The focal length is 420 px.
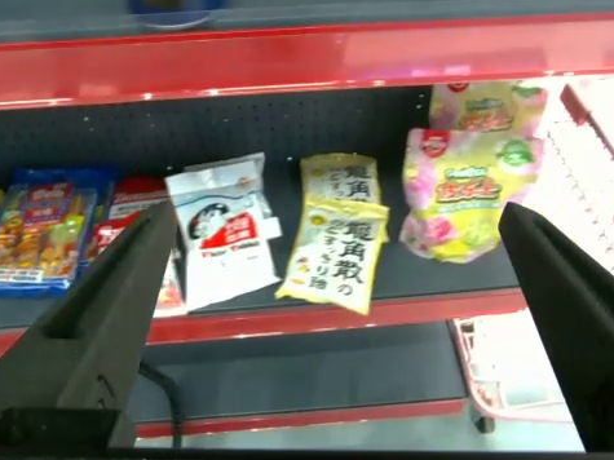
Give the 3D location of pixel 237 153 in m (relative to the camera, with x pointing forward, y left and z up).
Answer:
(0.749, 0.122, 0.134)

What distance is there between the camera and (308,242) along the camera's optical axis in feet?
2.13

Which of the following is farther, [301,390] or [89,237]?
[301,390]

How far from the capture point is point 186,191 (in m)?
0.67

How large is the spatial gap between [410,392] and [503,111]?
2.004 ft

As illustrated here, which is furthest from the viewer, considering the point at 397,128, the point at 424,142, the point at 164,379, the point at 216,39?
the point at 164,379

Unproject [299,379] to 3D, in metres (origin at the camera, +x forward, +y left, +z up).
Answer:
(0.948, 0.017, -0.333)

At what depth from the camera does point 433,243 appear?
2.073ft

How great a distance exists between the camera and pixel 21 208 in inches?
26.62

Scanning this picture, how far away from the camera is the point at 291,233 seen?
67.9 centimetres

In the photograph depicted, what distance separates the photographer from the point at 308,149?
75.5 centimetres

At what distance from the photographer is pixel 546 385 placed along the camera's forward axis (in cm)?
94.9

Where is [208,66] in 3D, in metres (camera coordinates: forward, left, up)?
(0.281, 0.065, 0.108)

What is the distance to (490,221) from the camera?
1.966ft

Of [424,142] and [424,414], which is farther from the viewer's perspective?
[424,414]

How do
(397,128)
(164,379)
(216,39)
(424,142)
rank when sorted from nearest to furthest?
(216,39) < (424,142) < (397,128) < (164,379)

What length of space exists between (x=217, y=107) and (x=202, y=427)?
66.2cm

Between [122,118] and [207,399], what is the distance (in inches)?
23.81

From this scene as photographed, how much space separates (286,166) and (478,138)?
340 mm

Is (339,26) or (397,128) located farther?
(397,128)

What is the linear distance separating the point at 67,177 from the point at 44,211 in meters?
0.07

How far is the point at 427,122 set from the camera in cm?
73.1

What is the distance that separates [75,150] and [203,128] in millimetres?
222
